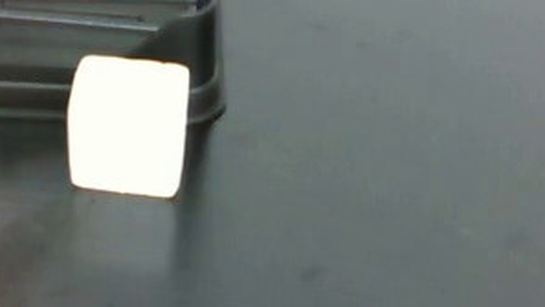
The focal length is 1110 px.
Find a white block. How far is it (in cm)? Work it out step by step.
Position in the image: (129, 105)
Opposite edges: (121, 192), (132, 60)
Span in pixels = √((132 − 121)² + (192 − 60)²) = 132 px
Physical span ≈ 4.2 cm
Depth = focal length × physical span / span in pixels = 1110 × 4.2 / 132 = 35.3 cm
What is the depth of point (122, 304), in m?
0.322
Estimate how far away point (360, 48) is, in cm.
43.2
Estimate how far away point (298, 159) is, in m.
0.379
